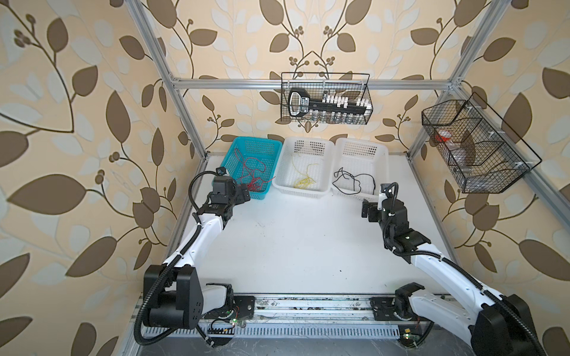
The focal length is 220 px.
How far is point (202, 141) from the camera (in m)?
1.206
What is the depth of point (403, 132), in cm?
113.8
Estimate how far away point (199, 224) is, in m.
0.531
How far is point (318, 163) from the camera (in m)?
1.182
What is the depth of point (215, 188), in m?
0.656
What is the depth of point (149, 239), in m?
0.827
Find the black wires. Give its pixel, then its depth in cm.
(354, 176), 110.3 cm
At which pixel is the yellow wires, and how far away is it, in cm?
(306, 182), 108.4 cm
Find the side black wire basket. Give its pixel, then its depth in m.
(484, 156), 0.737 m
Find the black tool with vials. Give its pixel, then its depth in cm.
(332, 108), 83.8 cm
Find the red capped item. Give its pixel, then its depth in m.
(442, 136), 0.820 m
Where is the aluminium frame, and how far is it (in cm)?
(560, 195), 55.4 cm
